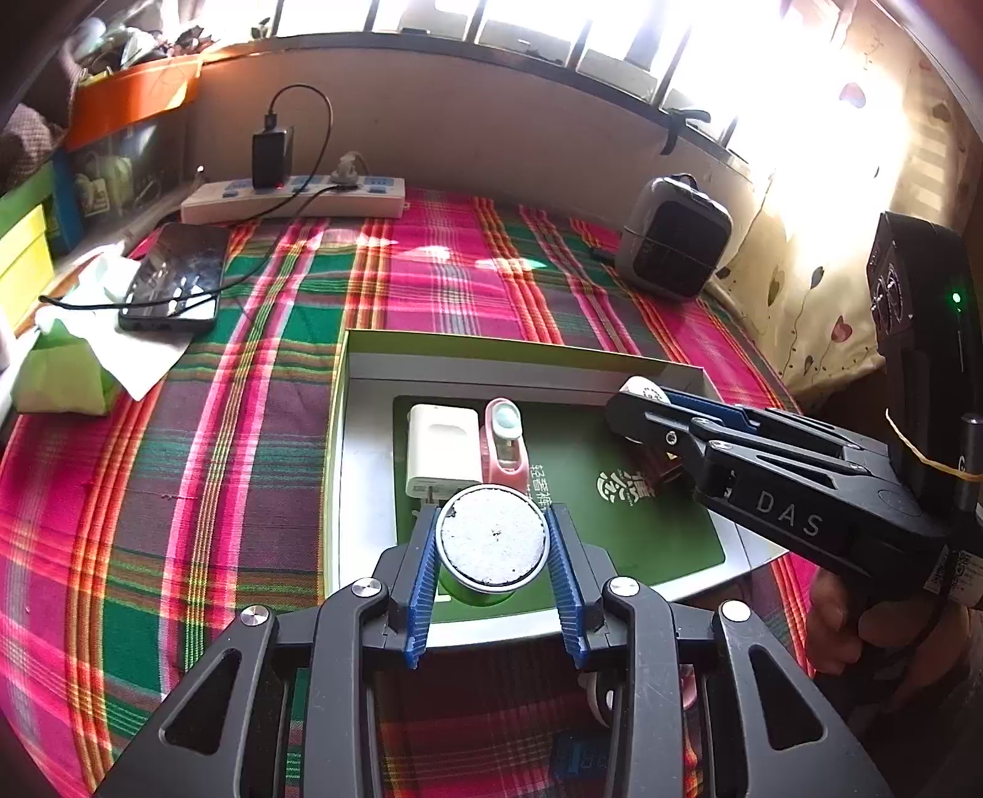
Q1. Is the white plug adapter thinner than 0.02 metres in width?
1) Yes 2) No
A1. 2)

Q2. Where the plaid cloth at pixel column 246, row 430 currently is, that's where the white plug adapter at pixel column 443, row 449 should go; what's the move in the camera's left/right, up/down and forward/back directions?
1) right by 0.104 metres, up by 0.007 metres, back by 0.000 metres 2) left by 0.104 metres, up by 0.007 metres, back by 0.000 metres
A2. 2)

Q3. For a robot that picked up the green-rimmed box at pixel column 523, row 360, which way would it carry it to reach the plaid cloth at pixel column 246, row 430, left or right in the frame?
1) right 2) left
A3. 2)

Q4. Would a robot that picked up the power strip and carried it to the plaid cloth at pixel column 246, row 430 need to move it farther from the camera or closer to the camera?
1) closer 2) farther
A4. 1)

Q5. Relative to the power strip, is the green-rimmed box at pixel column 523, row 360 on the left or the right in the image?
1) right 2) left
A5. 1)

